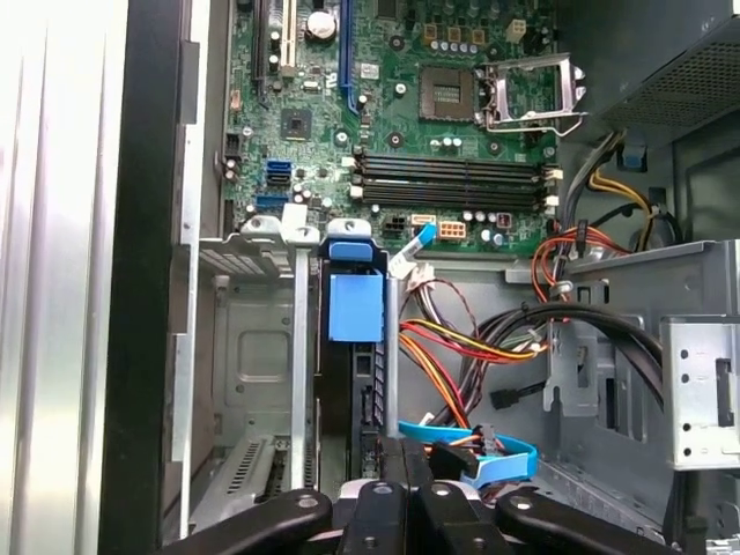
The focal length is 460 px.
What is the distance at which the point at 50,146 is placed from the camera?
321 millimetres

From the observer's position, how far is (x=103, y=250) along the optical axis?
32.0 cm

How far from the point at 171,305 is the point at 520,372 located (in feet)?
0.874

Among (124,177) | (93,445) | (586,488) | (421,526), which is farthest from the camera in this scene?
(93,445)

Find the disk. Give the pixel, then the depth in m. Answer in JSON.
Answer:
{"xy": [361, 383], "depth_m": 0.182}

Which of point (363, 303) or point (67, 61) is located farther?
point (67, 61)

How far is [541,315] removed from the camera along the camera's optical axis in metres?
0.289

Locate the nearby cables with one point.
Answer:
(463,348)

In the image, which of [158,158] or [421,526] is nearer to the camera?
[421,526]

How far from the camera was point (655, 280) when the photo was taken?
24.3 centimetres

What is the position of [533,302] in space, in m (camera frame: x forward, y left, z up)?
(0.347, -0.124, -0.014)

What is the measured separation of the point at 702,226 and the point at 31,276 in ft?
1.595

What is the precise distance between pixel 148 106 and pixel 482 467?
168mm

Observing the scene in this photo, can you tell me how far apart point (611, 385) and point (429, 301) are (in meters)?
0.158

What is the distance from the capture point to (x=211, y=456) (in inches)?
11.74

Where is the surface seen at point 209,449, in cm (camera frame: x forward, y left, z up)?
(29.5, 10.4, -10.7)

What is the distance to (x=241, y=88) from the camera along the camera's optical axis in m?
0.319

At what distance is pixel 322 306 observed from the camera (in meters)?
0.181

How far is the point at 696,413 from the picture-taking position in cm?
18.8
